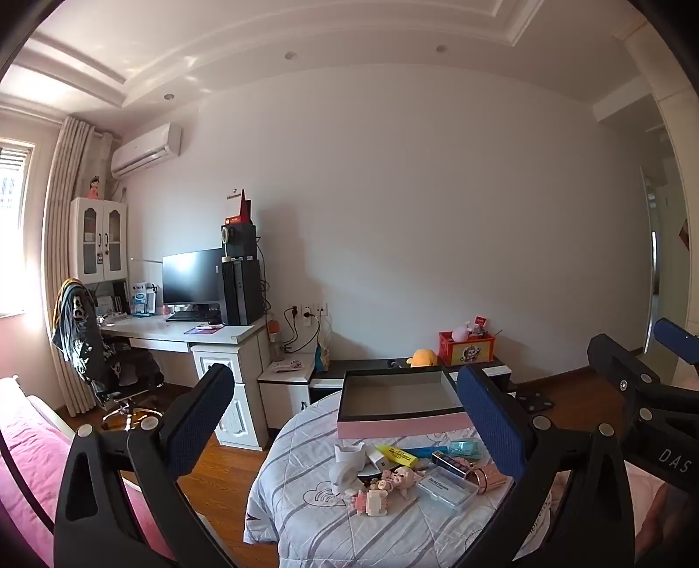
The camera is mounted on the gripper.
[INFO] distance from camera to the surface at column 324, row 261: 5.7 feet.
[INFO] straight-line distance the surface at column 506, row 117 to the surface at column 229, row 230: 7.2 feet.
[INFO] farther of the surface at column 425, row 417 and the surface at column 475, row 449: The surface at column 425, row 417.
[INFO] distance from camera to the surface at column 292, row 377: 4.7 feet.
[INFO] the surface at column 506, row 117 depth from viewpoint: 5.0 feet.
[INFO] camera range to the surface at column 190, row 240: 5.9 feet.
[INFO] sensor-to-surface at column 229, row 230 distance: 4.8 feet.
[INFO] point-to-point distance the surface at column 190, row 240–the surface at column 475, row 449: 6.9 feet.
